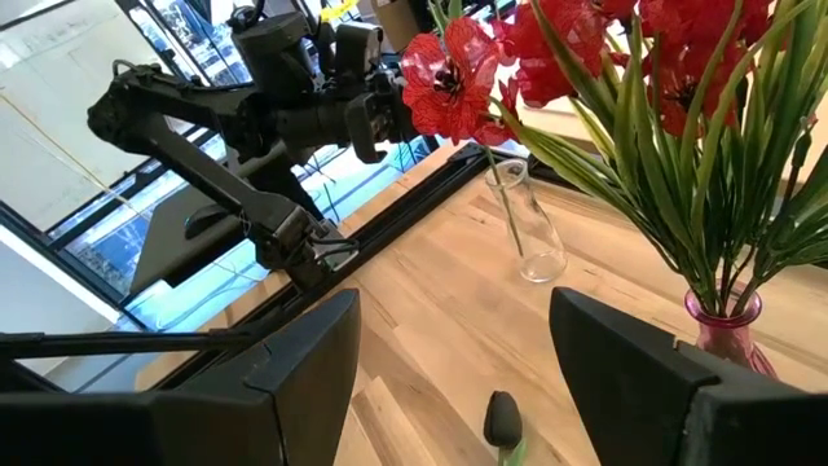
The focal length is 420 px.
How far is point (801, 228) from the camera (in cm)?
17.3
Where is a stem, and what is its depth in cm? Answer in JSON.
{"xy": [515, 234], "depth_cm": 48.0}
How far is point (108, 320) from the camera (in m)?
2.715
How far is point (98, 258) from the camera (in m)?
2.547
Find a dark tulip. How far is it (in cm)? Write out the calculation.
Position in the image: (501, 425)
Endpoints: (485, 420), (520, 420)
Size in the image = 520 - 485 = 35 px
Real size ≈ 2.9 cm
Distance = focal length × real size / size in the image = 420 × 2.9 / 35 = 34.8 cm
